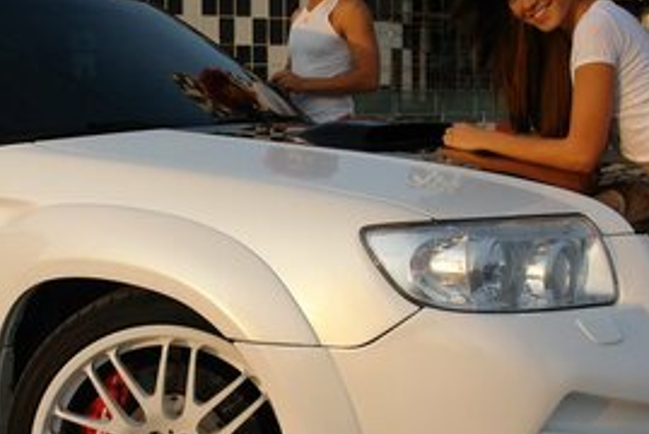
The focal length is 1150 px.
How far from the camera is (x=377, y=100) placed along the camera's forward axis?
118 ft

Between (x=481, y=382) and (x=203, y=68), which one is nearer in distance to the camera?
(x=481, y=382)

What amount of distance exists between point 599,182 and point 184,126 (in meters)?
1.14

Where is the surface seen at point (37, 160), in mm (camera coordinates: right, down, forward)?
(-715, -143, 2828)

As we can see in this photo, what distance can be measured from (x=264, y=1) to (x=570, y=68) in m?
48.2

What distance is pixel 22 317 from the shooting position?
283 centimetres

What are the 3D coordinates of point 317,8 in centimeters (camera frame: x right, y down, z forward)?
(-4, -87, 492)

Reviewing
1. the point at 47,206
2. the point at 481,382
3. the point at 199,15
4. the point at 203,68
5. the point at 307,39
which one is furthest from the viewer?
the point at 199,15

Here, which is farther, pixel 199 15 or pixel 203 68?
pixel 199 15

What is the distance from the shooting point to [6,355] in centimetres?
283

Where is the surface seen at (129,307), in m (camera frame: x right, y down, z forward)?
(-0.45, 0.21, 2.61)

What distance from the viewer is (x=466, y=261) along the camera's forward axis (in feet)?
7.84

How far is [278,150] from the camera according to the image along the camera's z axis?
9.50 feet

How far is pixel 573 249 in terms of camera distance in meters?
2.52

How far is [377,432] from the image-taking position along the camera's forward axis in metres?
2.35

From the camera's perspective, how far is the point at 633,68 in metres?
3.04

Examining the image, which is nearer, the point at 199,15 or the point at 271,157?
the point at 271,157

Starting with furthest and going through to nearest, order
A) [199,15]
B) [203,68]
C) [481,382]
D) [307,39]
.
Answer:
1. [199,15]
2. [307,39]
3. [203,68]
4. [481,382]

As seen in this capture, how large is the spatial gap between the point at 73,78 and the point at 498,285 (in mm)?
1498

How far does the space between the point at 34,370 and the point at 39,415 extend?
0.37 feet

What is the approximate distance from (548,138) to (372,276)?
1033 millimetres

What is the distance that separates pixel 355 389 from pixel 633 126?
1.17 meters

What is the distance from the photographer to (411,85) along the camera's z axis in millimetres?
56569
